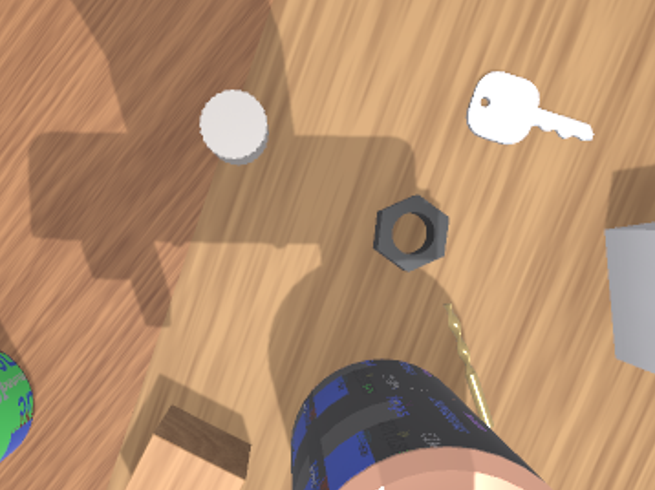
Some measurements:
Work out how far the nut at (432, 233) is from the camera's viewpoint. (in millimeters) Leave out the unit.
243
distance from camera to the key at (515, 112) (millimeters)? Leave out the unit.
252
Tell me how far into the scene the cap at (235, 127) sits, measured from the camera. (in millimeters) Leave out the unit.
224
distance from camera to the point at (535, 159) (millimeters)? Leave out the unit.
256
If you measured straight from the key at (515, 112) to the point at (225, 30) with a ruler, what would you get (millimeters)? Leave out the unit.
117
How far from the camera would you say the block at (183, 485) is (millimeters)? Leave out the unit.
211
